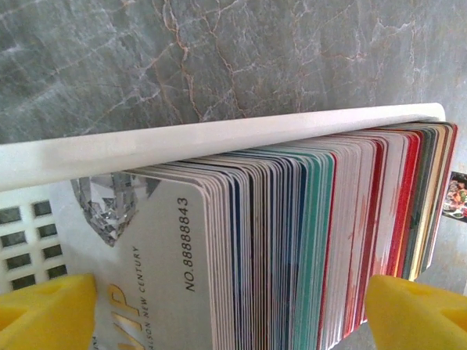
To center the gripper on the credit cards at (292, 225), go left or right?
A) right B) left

A)

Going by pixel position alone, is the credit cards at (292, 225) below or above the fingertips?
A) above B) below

A)

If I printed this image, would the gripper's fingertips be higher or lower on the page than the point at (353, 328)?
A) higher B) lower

A)

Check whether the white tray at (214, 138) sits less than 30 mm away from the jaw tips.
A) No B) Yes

A)

